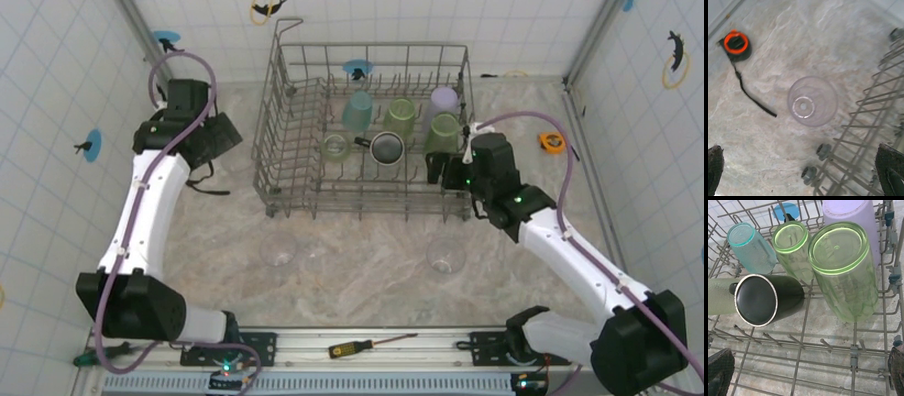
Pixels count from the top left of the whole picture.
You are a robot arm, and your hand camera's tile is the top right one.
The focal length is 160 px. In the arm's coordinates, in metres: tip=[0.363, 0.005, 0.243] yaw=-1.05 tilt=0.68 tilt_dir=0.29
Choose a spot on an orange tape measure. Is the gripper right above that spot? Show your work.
Orange tape measure: at (736, 42)
Spot straight below the gripper: (778, 135)
Error right in the image ≈ -0.087 m
Error up in the image ≈ 0.180 m
Image right, in the arm's axes = (cos(yaw), sin(yaw)) = (cos(-1.05), sin(-1.05)) = (0.498, -0.867)
Image up, in the arm's axes = (-sin(yaw), cos(yaw)) = (0.867, 0.498)
Move = error right · image right + error up · image up = -0.087 · (0.498, -0.867) + 0.180 · (0.867, 0.498) = (0.113, 0.165) m
Goal = tip + move = (0.363, 0.005) + (0.113, 0.165) = (0.476, 0.170) m
Length of the move = √(0.113² + 0.165²) = 0.200 m
Lined up (within 0.02 m)? 0.200 ≥ 0.02, so no
